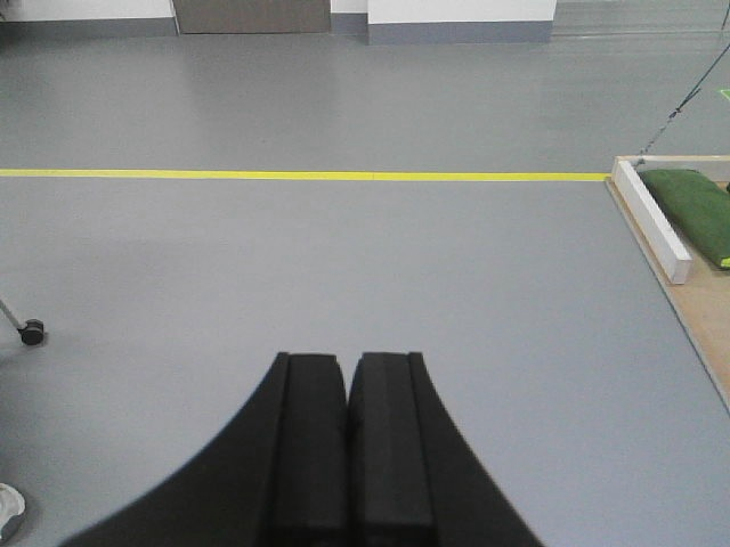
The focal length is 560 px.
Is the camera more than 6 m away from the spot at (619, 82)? No
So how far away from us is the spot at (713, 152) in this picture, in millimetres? 1949
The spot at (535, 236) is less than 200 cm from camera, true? Yes
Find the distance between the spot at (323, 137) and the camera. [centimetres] 221.9
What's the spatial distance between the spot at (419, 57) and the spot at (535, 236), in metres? 1.605
